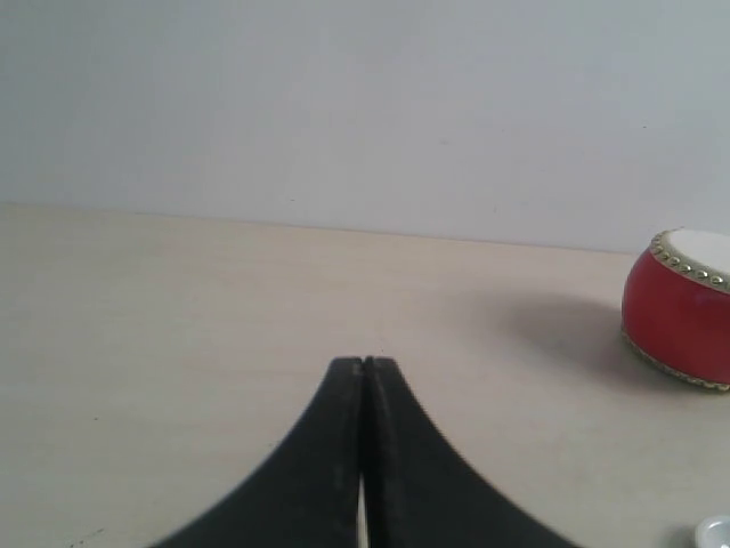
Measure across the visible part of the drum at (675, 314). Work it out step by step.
True size: about 13.1 cm
Edges: (675, 230), (675, 375)
Size in the image = 375 - 230 = 145 px
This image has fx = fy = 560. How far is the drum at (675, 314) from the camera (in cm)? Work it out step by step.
Distance from the camera = focal length * true size / size in the image = 560 * 13.1 / 145 = 50.6 cm
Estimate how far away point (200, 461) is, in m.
0.361
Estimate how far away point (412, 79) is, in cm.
63.1
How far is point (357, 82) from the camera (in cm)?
63.2
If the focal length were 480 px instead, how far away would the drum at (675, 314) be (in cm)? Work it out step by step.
Distance from the camera = focal length * true size / size in the image = 480 * 13.1 / 145 = 43.4 cm
